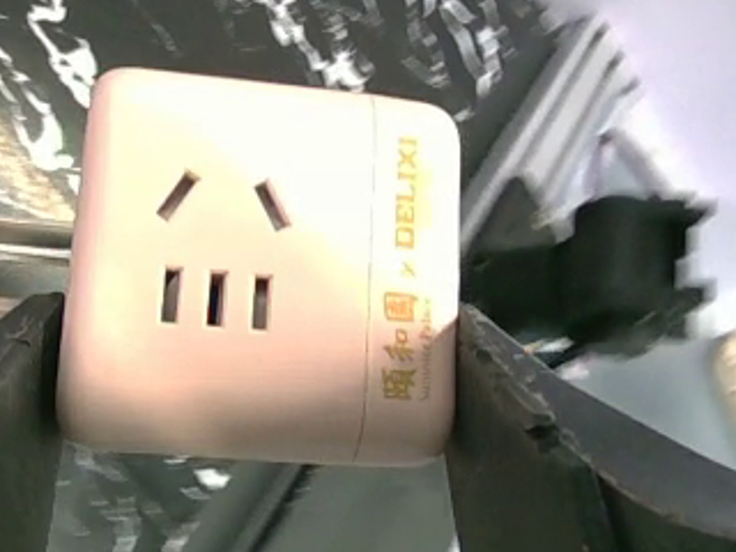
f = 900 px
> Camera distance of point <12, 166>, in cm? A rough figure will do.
39
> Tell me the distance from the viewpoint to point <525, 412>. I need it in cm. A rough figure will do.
11
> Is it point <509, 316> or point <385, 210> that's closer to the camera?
point <385, 210>
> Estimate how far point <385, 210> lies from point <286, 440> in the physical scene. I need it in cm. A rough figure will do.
4
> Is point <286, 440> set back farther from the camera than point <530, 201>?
No.
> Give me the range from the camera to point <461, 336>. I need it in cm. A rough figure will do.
13
